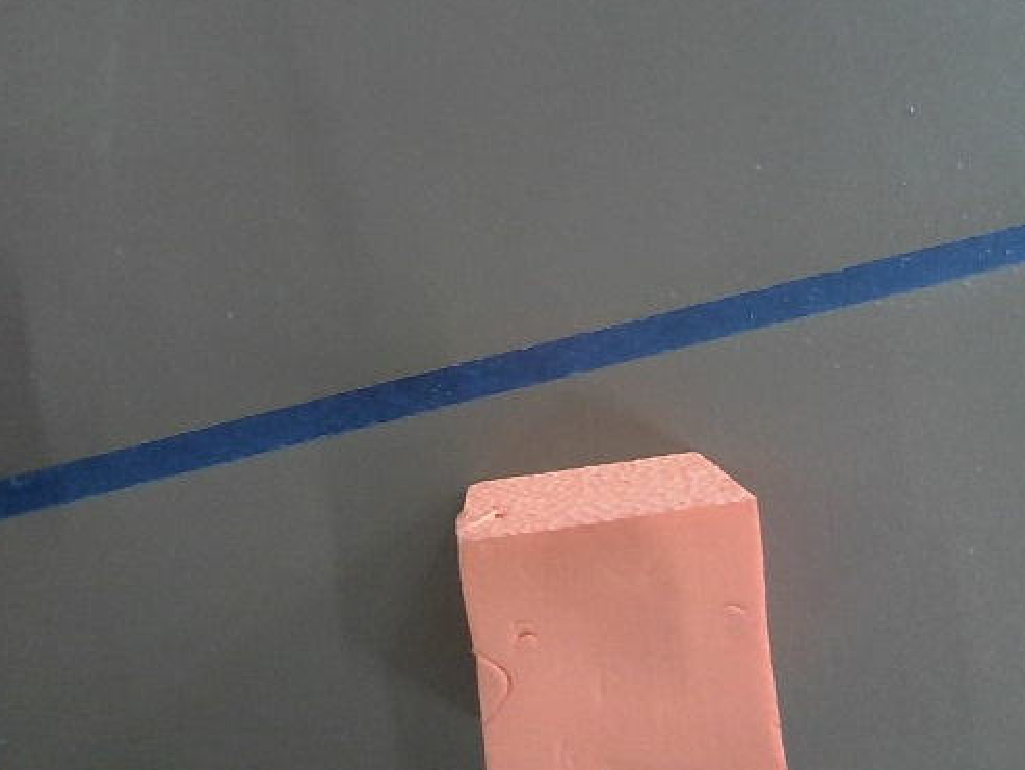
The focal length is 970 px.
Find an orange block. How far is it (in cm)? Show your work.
Pixel: (614, 577)
Edges: (474, 647), (765, 614)
Span in pixels = √((765 − 474)² + (647 − 614)²) = 293 px
Physical span ≈ 5.6 cm
Distance from the camera = focal length × physical span ÷ span in pixels = 970 × 5.6 ÷ 293 = 18.5 cm
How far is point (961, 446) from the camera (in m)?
0.249
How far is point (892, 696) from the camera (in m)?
0.246
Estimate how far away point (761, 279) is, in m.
0.248
